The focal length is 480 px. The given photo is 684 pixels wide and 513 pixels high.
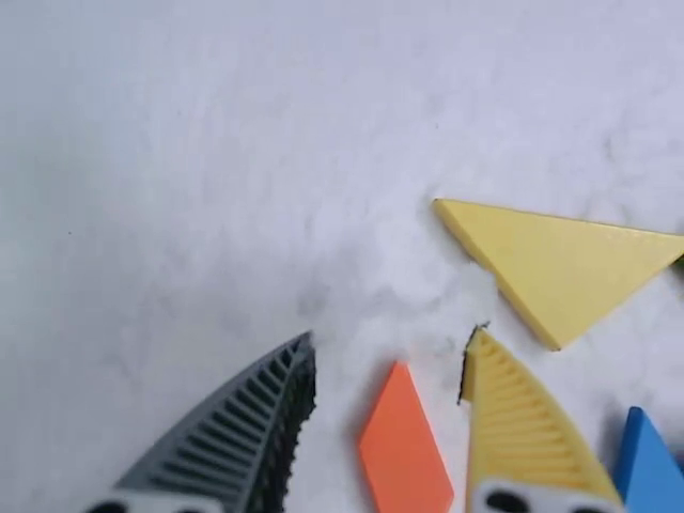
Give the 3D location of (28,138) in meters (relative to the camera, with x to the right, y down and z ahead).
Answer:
(-0.105, -0.039, 0.169)

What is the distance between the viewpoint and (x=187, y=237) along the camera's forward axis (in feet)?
0.538

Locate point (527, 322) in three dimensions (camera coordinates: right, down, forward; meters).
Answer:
(0.063, 0.023, 0.156)

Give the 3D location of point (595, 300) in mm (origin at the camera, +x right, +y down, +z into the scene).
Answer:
(83, 16, 154)

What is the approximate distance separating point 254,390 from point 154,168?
0.097m

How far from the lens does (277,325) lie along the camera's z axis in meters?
0.159

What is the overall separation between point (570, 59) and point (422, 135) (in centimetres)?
6.3

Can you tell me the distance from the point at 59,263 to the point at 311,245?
0.274 ft

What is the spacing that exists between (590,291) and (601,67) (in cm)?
8.5

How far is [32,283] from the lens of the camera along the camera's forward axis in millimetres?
160

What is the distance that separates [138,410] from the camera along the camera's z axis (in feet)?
0.505

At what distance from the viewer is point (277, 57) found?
177 millimetres

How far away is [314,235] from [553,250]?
7.8cm

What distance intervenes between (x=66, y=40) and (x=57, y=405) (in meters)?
0.127

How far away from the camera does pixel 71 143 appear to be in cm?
16.9

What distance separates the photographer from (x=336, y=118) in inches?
6.81

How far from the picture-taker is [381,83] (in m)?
0.176

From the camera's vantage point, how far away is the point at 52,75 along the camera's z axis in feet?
0.569
